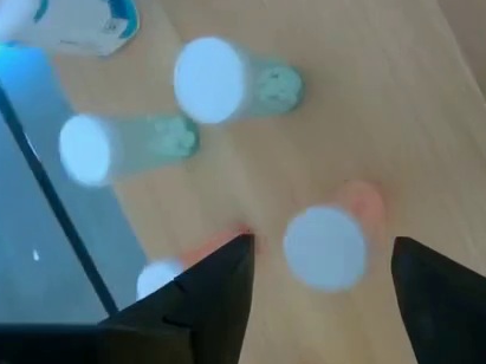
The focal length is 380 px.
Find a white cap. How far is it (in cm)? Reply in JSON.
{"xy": [325, 247], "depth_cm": 11.7}
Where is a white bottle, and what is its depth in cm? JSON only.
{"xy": [65, 12], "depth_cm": 15.9}
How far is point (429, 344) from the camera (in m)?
0.082
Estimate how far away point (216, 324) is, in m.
0.066
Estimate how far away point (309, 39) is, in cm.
16.8
